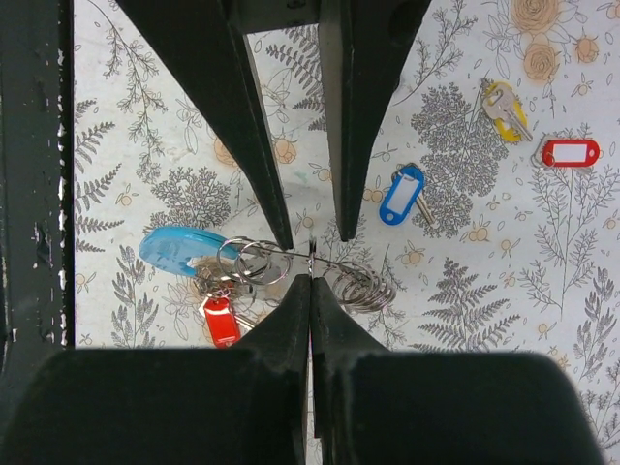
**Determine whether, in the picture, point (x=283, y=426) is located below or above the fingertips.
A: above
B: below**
B: below

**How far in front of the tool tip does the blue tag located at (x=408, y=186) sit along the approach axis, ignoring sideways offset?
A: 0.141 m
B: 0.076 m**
A: 0.141 m

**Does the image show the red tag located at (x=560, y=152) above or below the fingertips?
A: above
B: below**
A: above

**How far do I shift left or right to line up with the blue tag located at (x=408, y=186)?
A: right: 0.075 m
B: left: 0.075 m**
A: right: 0.075 m

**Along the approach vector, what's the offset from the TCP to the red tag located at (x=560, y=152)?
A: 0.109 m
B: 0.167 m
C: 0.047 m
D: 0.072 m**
B: 0.167 m

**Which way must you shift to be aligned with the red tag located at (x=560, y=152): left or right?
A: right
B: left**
A: right

